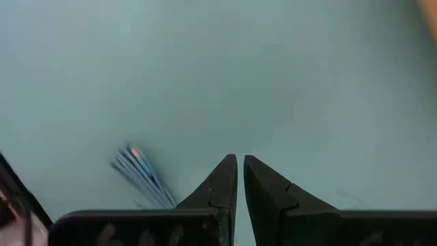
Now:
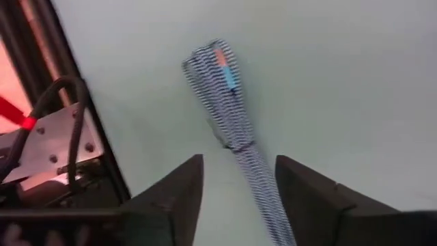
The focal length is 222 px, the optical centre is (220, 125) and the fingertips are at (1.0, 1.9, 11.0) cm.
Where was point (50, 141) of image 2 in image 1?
out of view
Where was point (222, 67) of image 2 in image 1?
[139, 161]
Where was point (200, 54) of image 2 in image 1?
[122, 155]
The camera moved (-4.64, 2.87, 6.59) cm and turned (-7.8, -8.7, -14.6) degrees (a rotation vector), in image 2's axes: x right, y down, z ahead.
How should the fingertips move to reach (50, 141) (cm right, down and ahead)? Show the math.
Same point in image 1: out of view, so can't triangulate
Estimated depth: about 20.9 cm
Right of the camera: about -16.2 cm
Down from the camera: about 1.5 cm
From the fingertips = (right, down, depth) - fingertips = (-16.2, 1.5, 20.9) - (1.0, 1.9, 11.0) = (-17.2, -0.4, 9.9) cm
Would the fingertips close on that exact spot? no
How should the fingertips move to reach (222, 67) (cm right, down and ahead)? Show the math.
Same point in image 1: (139, 161)
Lens distortion: small
Without the rotation = (139, 161) rotated by (7.8, 8.7, 14.6) degrees = (173, 114)
Disparity in x = 173 - 222 = -49 px
Pixels from centre = 173 - 220 = -47 px
Depth = (focal length * move right - pixels from centre * move ahead) / disparity = (222 * (-4.64) - (-47) * 6.59) / (-49) = (-1030.08 - (-309.73)) / (-49) = -720.35 / (-49) = 14.7 cm
Right of the camera = (x - centre x) * depth / focal length = (222 - 220) * 14.7 / 222 = 0.1 cm
Down from the camera = (y - centre y) * depth / focal length = (67 - 125) * 14.7 / 222 = -3.8 cm
From the fingertips = (right, down, depth) - fingertips = (0.1, -3.8, 14.7) - (1.0, 1.9, 11.0) = (-0.9, -5.7, 3.7) cm
Would the fingertips close on that exact spot? no
